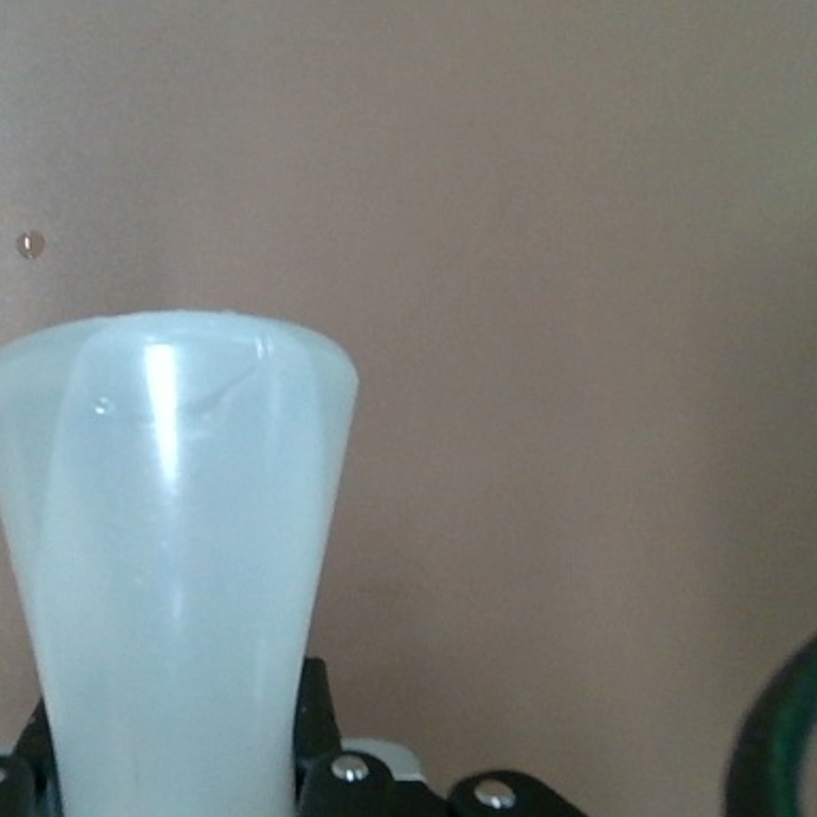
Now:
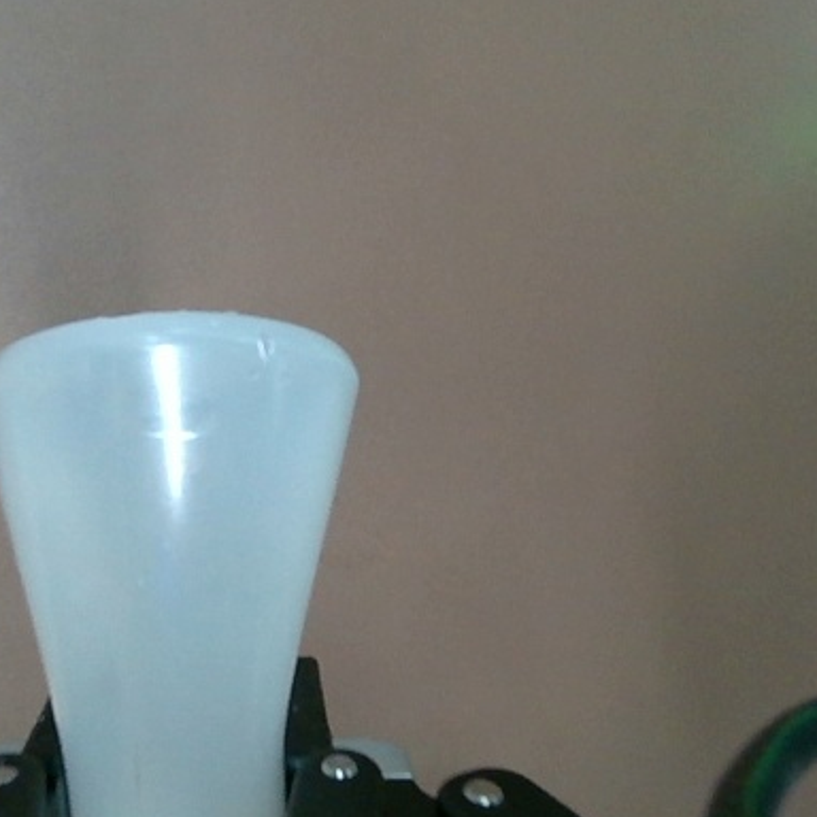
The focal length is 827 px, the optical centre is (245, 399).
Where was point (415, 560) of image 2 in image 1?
[452, 588]
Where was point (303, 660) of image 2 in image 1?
on the gripper
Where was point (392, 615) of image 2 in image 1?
[428, 641]
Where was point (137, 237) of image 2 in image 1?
[185, 278]
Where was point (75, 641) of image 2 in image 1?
moved
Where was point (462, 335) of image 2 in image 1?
[502, 367]
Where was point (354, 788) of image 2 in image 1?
on the gripper
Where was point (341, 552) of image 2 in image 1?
[380, 580]
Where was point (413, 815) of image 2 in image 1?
on the gripper
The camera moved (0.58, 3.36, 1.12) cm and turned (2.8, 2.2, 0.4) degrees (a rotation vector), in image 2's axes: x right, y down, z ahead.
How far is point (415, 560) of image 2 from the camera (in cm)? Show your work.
Same point in image 1: (452, 588)
Lens distortion: small
Corrected for the turn = (452, 588) rotated by (-2.8, -2.2, -0.4) degrees = (422, 628)
Disparity in y = 628 - 560 = 68 px
Pixels from centre = 628 - 399 = 229 px
Depth = (focal length * move down - pixels from centre * move ahead) / disparity = (827 * 3.36 - 229 * 1.12) / 68 = (2778.72 - 256.48) / 68 = 2522.24 / 68 = 37.1 cm
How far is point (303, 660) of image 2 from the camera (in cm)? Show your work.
Same point in image 1: it moves with the camera, so can't triangulate
Depth: about 15.6 cm
